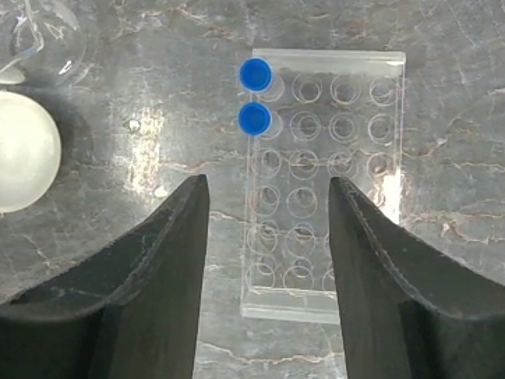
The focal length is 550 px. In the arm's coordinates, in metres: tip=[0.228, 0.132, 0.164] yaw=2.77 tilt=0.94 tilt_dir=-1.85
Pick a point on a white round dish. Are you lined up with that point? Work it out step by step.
White round dish: at (6, 140)
Spot straight below the gripper: (304, 169)
Offset right in the image ≈ -0.164 m
Offset up in the image ≈ 0.017 m
Image right, in the arm's axes = (cos(yaw), sin(yaw)) = (cos(2.77), sin(2.77)) = (-0.932, 0.363)
Image up, in the arm's axes = (-sin(yaw), cos(yaw)) = (-0.363, -0.932)
Move = offset right × image right + offset up × image up = -0.164 × (-0.932, 0.363) + 0.017 × (-0.363, -0.932) = (0.147, -0.075) m
Goal = tip + move = (0.228, 0.132) + (0.147, -0.075) = (0.375, 0.057) m
Length of the move = √(0.147² + (-0.075)²) = 0.165 m
Lined up (within 0.02 m)? 0.165 ≥ 0.02, so no
